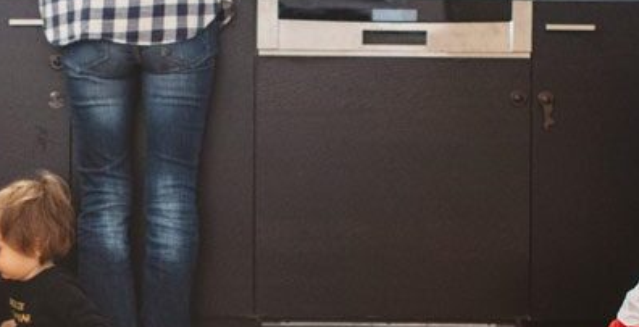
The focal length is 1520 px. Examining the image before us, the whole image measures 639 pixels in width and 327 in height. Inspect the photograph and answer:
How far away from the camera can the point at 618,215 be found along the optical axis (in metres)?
3.24

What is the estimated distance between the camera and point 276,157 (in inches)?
126

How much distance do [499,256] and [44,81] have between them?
1.03m

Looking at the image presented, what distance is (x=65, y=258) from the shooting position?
3.18 meters

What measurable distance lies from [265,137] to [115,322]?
1.64ft

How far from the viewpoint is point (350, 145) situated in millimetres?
3225

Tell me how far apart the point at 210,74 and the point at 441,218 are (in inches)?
22.7

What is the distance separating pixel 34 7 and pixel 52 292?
0.64 metres

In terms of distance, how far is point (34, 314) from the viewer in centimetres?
293

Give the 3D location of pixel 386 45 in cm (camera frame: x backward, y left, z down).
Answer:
(-322, -14, -25)

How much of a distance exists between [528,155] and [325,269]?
1.62 ft

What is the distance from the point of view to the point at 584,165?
324 cm

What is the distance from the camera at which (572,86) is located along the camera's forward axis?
10.6ft

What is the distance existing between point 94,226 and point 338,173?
0.53 meters

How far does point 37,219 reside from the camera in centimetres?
297

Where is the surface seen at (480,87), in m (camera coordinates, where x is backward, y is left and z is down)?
(-3.23, -0.34, -0.16)

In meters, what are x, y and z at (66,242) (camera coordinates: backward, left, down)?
(-3.02, 0.50, 0.16)

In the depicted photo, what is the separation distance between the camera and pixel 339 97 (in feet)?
10.6
